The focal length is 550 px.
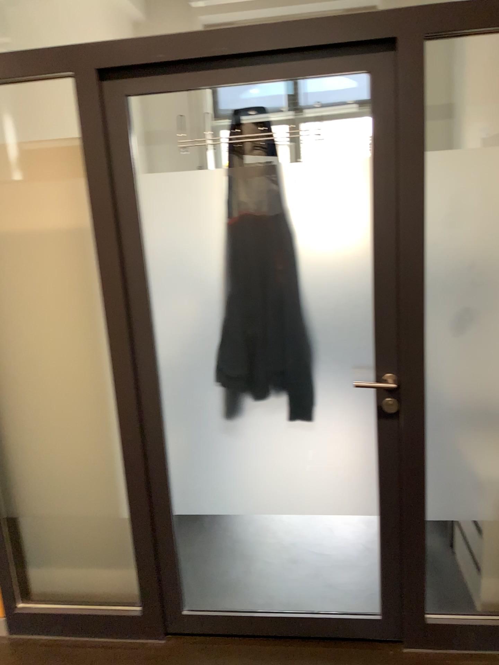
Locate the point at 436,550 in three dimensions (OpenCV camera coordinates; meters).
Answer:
(0.81, 0.97, 2.37)

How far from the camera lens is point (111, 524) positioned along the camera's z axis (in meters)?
2.19

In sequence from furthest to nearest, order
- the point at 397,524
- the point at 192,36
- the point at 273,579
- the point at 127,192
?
the point at 273,579 > the point at 397,524 > the point at 127,192 > the point at 192,36

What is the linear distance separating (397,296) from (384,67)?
679 mm

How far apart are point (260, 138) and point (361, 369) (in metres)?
0.83

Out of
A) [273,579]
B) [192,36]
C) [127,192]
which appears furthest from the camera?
[273,579]

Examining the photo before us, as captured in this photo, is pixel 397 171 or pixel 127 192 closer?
pixel 397 171

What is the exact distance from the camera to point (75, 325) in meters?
1.99

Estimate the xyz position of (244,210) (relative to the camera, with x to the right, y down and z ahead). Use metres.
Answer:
(-0.01, -0.38, 1.83)

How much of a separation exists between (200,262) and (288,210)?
1.10ft

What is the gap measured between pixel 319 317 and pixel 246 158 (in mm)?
574

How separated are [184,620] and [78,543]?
527 mm

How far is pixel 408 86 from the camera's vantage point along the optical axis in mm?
1605

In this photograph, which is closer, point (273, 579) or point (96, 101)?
point (96, 101)

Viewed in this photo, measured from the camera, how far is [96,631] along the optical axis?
215cm

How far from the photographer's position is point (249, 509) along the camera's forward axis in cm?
197

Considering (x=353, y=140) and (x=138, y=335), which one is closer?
(x=353, y=140)

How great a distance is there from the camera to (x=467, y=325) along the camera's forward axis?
1.75 m

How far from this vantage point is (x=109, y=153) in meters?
1.76

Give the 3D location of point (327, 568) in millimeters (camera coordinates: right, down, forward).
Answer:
(351, 1082, 2447)

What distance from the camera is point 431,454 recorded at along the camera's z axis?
6.19 ft

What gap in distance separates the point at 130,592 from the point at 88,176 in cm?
165

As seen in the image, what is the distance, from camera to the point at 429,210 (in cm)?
171
